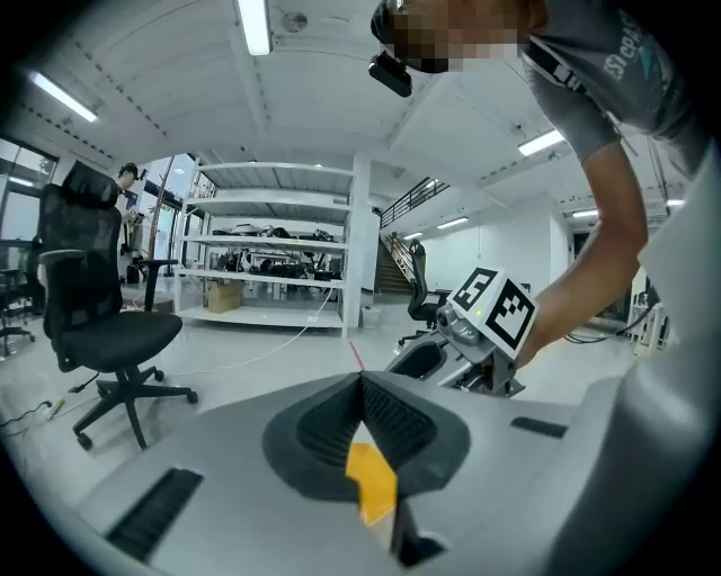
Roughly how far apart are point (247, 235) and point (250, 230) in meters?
0.077

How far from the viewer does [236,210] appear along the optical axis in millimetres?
1797

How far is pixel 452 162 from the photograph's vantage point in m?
2.533

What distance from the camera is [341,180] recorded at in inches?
77.95

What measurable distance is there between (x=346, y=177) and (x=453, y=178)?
2.325 m

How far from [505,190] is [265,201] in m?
4.466

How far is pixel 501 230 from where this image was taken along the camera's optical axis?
11.582ft

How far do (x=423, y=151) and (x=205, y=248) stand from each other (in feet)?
12.426

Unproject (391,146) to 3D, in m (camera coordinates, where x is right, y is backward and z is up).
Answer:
(0.511, -2.279, 2.326)

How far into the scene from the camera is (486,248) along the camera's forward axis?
400.6cm

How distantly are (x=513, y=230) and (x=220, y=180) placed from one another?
591.5cm

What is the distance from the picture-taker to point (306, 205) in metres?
1.731

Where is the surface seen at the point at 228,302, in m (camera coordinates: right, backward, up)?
(-1.628, -1.784, -0.169)

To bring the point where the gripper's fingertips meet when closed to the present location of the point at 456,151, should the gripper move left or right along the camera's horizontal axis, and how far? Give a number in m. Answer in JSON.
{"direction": "right", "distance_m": 1.658}

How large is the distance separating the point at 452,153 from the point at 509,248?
8.975 feet

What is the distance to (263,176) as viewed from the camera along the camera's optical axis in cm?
178.4

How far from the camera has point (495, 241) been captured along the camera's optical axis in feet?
12.280

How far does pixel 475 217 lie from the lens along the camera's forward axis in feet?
13.867

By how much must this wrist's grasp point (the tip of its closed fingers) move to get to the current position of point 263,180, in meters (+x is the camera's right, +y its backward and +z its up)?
(-1.325, -1.779, 1.522)

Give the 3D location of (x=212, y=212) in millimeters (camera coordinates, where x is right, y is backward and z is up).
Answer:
(-1991, -1741, 1033)
